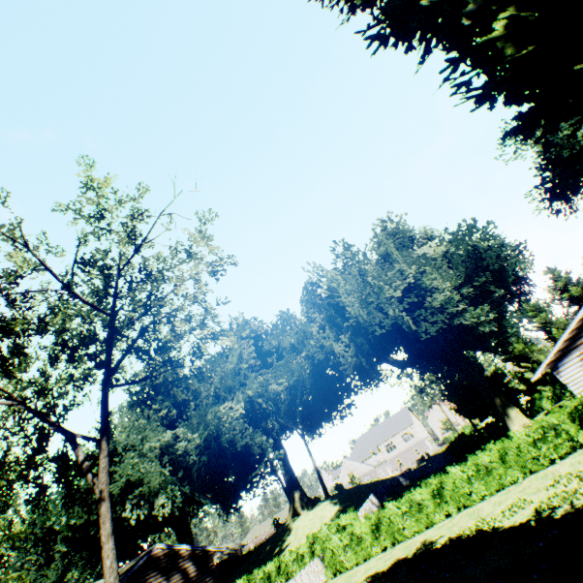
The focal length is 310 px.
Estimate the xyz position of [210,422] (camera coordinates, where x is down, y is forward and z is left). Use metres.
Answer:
(12.59, 29.96, 7.76)

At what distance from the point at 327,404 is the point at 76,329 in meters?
37.5

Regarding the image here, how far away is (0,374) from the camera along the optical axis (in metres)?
14.6

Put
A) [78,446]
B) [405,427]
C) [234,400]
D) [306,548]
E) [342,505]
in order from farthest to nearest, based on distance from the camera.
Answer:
1. [405,427]
2. [342,505]
3. [234,400]
4. [306,548]
5. [78,446]

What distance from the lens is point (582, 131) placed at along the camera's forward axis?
74.0 feet

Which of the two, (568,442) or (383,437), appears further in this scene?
(383,437)

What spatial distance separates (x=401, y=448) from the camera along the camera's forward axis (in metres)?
74.0

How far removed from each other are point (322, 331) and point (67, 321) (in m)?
23.7

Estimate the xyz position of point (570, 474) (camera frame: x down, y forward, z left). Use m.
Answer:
(7.69, 13.34, -11.79)

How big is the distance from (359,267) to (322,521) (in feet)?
101

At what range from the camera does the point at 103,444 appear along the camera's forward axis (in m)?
15.2

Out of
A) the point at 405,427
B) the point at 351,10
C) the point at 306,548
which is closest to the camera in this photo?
the point at 351,10

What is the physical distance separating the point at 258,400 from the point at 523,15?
3789cm

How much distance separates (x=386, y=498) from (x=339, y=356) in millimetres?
16295

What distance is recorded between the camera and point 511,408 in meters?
29.1

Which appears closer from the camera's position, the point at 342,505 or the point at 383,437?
the point at 342,505

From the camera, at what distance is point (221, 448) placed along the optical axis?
3342 centimetres

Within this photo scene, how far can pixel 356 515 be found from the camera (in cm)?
2698

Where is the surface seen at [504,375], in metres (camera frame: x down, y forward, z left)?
(12.56, 47.14, -31.97)

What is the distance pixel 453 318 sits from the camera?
84.1ft

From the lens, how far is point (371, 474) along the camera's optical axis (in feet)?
219

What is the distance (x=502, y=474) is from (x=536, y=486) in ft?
8.81

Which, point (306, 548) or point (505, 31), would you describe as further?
point (306, 548)
